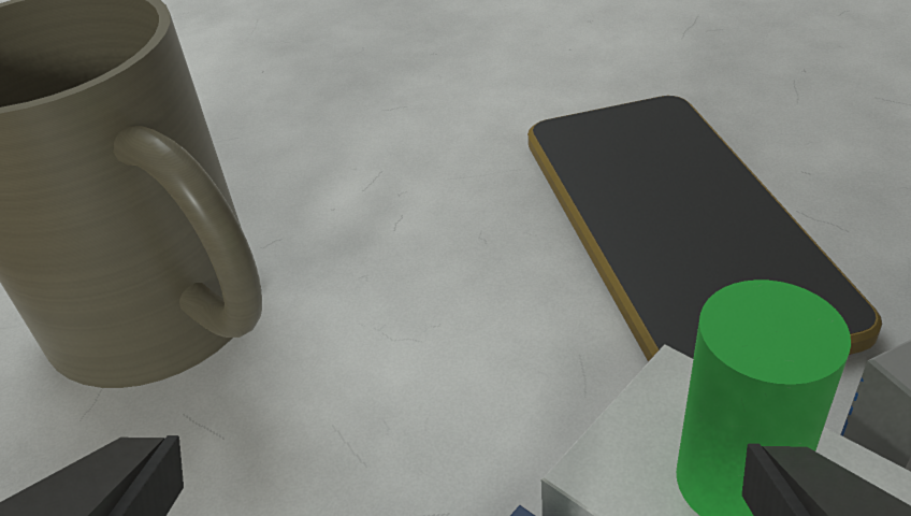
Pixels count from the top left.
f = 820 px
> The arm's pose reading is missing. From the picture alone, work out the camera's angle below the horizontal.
41°
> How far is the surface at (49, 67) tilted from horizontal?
90°
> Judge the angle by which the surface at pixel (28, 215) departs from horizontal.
90°
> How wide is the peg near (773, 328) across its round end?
2.6 centimeters
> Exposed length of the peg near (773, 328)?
4.8 centimeters
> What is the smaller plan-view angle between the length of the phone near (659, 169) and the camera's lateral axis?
77°
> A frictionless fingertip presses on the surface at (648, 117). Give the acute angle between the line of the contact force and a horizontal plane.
90°
